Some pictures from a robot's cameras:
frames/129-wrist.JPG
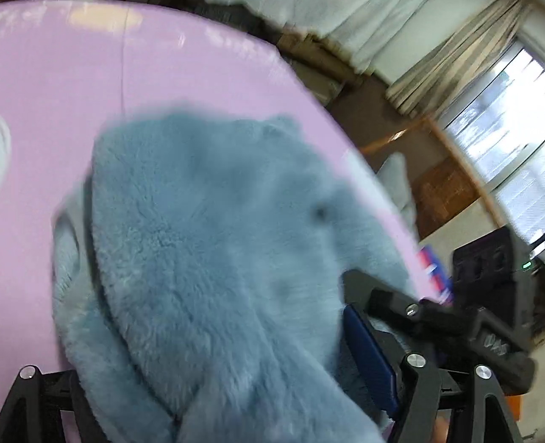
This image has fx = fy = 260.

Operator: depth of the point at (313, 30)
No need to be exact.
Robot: Approximately 110 centimeters
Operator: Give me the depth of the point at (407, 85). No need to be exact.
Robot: Approximately 126 centimeters
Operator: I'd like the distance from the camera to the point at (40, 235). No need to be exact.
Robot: Approximately 10 centimeters
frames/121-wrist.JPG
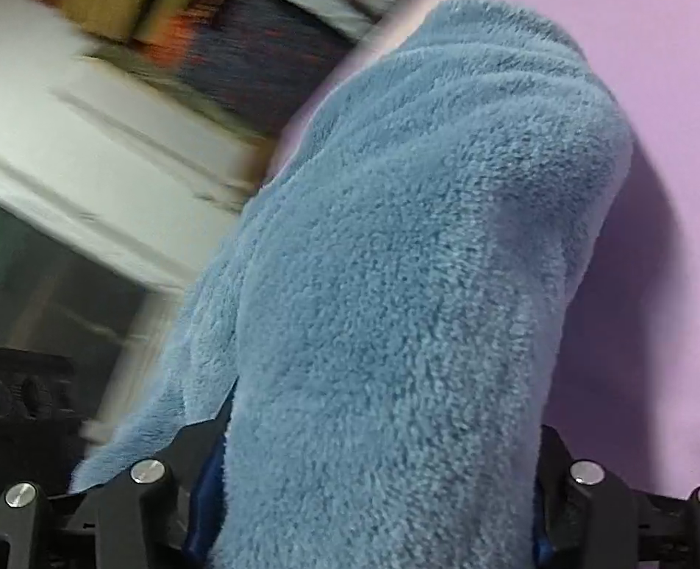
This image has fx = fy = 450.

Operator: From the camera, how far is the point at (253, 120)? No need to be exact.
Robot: Approximately 174 centimeters
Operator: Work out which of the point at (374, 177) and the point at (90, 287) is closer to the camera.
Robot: The point at (374, 177)
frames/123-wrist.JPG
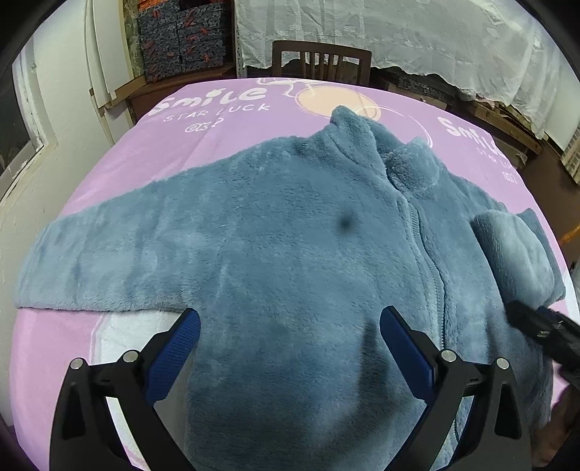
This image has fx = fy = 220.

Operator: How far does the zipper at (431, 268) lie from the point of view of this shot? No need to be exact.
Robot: Approximately 14 centimeters
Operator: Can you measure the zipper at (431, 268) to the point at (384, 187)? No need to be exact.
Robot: Approximately 8 centimeters
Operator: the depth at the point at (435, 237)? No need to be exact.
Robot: Approximately 16 centimeters
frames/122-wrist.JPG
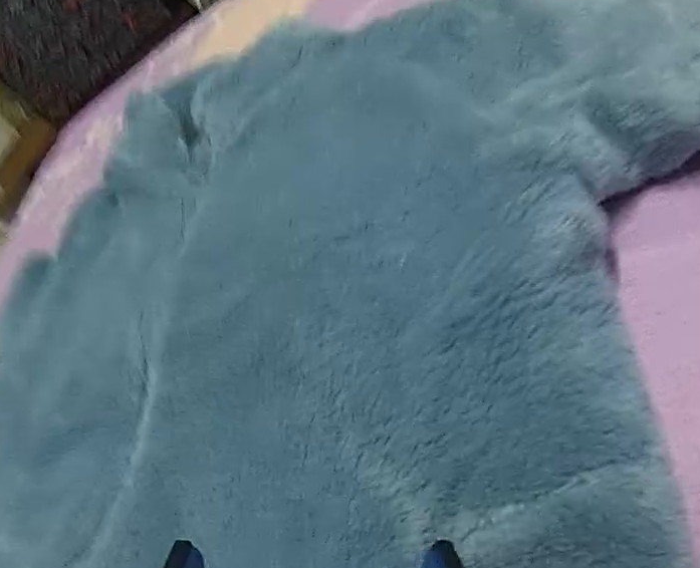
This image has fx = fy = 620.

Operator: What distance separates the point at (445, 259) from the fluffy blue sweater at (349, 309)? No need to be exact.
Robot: Approximately 3 centimeters
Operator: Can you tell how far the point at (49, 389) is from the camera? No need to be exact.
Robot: Approximately 29 centimeters
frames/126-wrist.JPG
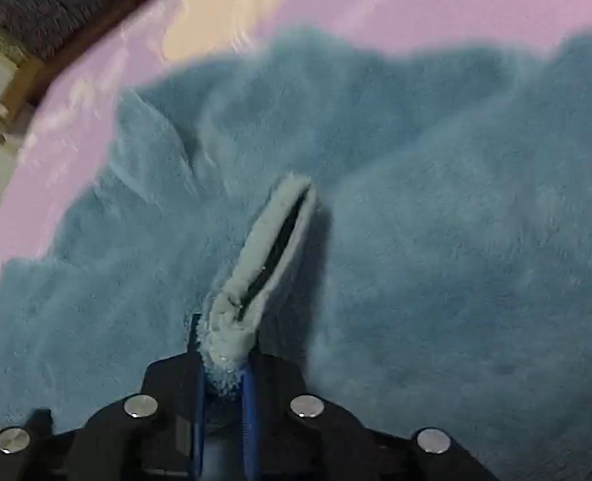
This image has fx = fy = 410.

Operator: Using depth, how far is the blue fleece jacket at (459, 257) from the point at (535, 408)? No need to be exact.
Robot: Approximately 5 centimeters
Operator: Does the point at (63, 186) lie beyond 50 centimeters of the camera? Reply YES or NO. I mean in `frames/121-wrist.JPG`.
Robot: YES
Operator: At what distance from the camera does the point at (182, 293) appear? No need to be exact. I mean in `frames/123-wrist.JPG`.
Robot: Approximately 13 centimeters
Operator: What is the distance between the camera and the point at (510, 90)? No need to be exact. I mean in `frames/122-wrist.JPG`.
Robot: Approximately 20 centimeters
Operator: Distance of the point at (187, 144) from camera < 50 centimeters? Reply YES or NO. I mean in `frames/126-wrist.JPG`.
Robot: YES
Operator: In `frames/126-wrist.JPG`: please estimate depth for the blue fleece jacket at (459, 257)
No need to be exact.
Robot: Approximately 12 centimeters
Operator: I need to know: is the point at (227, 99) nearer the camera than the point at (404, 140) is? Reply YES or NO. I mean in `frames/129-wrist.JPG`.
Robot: YES
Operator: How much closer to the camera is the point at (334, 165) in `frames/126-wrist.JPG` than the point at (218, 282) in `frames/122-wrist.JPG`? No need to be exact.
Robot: 7 centimeters
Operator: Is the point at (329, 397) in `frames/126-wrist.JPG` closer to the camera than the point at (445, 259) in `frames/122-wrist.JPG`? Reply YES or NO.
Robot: YES
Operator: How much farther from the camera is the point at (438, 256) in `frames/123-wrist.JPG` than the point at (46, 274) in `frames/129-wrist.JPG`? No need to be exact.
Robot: 6 centimeters
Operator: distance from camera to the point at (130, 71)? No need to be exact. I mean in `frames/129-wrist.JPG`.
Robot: Approximately 23 centimeters
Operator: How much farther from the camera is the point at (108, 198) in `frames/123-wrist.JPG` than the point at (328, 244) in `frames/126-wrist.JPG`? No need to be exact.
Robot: 4 centimeters
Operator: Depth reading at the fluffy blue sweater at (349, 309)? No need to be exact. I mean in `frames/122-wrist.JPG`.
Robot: Approximately 18 centimeters
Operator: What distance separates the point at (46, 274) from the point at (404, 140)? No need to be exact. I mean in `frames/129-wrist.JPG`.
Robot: Approximately 160 centimeters
